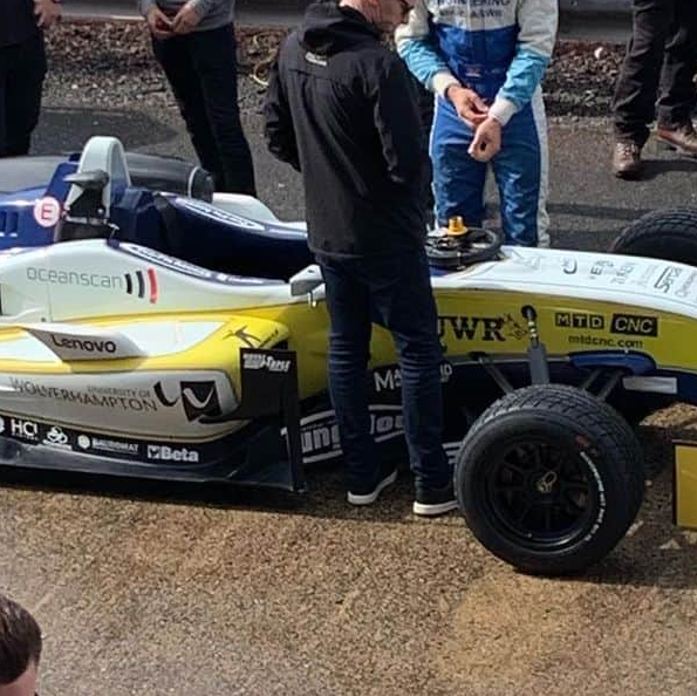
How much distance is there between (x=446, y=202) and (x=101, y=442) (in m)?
1.75

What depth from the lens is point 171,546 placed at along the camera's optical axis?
22.9ft

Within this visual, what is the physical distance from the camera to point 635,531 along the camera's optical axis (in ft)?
22.6

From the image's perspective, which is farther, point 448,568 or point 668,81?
point 668,81

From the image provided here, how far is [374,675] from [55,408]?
1799 mm

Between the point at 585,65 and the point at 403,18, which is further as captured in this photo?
the point at 585,65

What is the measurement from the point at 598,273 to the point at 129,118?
5.22 metres

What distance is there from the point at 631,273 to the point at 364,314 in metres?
0.89

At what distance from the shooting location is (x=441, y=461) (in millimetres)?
7042

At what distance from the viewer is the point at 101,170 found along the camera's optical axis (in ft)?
24.7

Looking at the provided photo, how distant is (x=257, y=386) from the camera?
704 cm

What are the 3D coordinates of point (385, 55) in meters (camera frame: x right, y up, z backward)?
(0.11, 0.88, -6.53)

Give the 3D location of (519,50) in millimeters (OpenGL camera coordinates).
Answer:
(618, 1074, -7894)

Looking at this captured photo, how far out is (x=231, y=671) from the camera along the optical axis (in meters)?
6.19

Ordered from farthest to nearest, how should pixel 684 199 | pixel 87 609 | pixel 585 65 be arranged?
1. pixel 585 65
2. pixel 684 199
3. pixel 87 609

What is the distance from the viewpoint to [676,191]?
10160 mm

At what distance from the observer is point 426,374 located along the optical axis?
270 inches

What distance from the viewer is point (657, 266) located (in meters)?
7.18

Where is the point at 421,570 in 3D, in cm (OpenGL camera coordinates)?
(23, -69, -675)

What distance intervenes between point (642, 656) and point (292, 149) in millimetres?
2044

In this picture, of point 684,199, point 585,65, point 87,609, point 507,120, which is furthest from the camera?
point 585,65

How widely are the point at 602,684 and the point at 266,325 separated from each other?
1848mm

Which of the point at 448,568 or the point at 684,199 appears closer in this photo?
the point at 448,568
